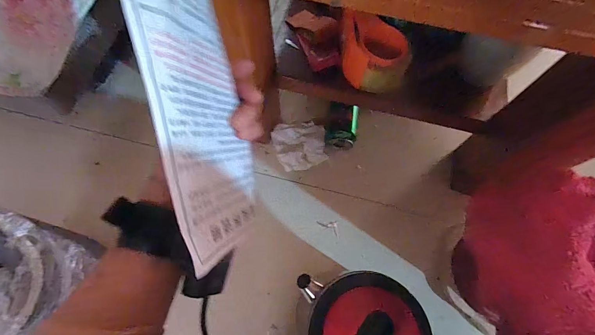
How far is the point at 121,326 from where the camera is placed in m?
0.222

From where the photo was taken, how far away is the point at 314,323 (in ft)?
1.049

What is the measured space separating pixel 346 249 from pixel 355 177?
0.512 ft

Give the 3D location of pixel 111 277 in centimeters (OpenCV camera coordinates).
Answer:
(-14.2, 8.4, 22.8)

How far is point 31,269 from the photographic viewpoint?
0.297m

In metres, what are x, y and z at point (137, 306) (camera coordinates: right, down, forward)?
(-0.126, 0.109, 0.235)

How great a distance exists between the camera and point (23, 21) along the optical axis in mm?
407

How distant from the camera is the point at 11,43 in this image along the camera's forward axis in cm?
39.6

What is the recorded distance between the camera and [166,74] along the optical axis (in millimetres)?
170

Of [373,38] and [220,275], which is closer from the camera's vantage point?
[220,275]

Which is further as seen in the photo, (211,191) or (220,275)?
(220,275)

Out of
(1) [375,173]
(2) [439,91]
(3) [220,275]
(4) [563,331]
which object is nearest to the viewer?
(4) [563,331]

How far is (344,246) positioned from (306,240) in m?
0.075

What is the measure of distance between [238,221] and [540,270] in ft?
0.618

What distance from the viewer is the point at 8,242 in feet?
1.020

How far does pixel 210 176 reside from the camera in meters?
0.200

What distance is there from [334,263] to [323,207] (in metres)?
0.110

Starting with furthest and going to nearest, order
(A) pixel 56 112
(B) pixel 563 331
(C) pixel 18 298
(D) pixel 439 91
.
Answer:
(D) pixel 439 91 > (A) pixel 56 112 > (C) pixel 18 298 > (B) pixel 563 331

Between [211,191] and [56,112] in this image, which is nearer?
[211,191]

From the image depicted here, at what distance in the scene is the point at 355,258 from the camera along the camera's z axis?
564 millimetres

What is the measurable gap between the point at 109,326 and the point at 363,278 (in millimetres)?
247

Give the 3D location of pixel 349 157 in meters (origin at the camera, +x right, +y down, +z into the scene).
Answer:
(0.115, -0.023, 0.659)
